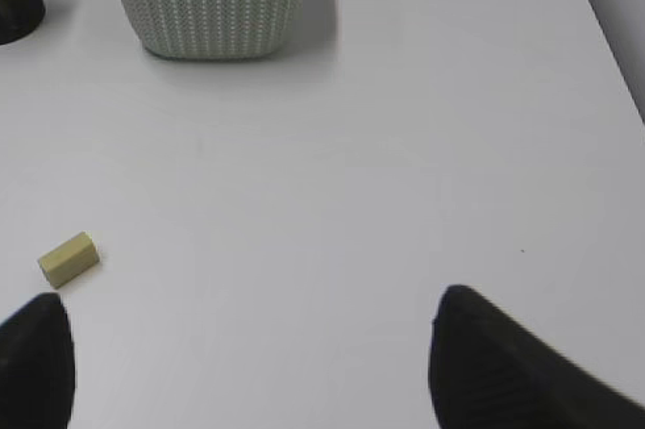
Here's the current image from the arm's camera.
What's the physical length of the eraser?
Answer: I'd put the eraser at 31 millimetres.
